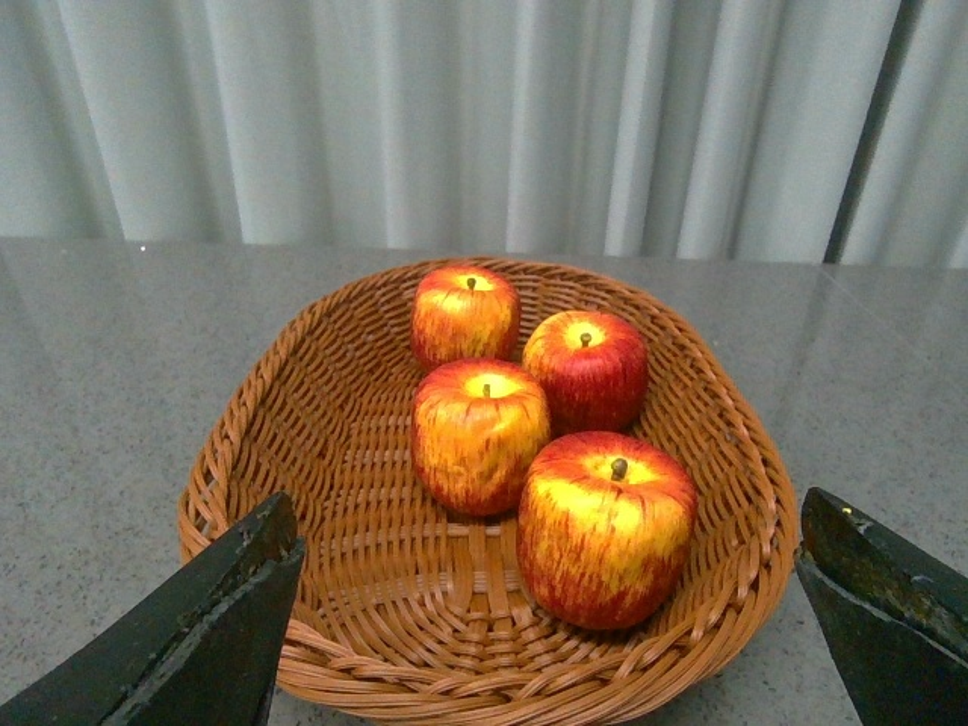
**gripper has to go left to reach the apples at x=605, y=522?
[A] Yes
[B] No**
B

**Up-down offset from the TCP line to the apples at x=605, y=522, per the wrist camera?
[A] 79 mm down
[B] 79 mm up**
A

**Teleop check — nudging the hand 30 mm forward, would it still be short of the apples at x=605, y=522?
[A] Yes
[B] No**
A

